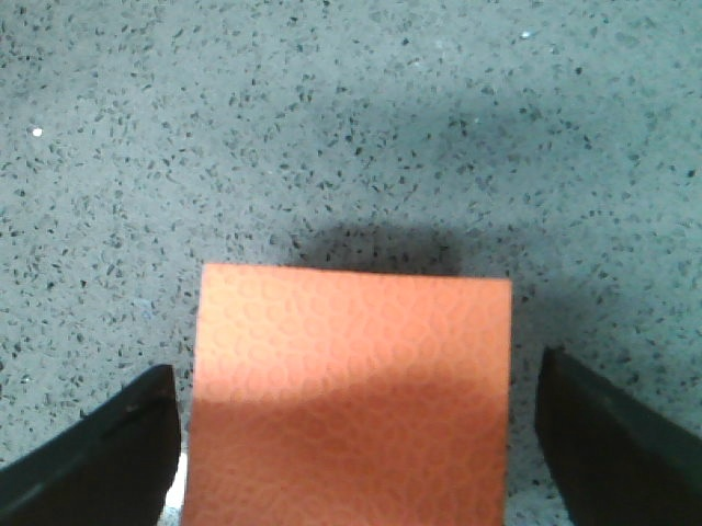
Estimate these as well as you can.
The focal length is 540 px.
Operator: Measure the straight-line distance from the point at (38, 190) to the point at (33, 190). (Unit: centimeters) Digits only.
Robot: 0.2
Operator: How distant is the point at (405, 122) from the point at (472, 461)? (Unit: centimeters) Digits only.
Robot: 10.8
Operator: what depth is the point at (504, 399) at
(Unit: centimeters) Digits only.
Robot: 9.8
Operator: Is the point at (405, 122) less than 40 cm away from where the picture was taken?
Robot: Yes.
Operator: Report the depth value at the point at (472, 461). (Unit: centimeters) Digits only.
Robot: 9.7
Operator: What is the distance between the camera and the point at (38, 190)? (Unit: centimeters) Digits only.
Robot: 17.3
Operator: distance from camera to the point at (33, 190)? (Unit: centimeters) Digits only.
Robot: 17.4
Operator: need distance the point at (559, 205) to the point at (64, 185)
(Unit: centimeters) Digits only.
Robot: 15.5
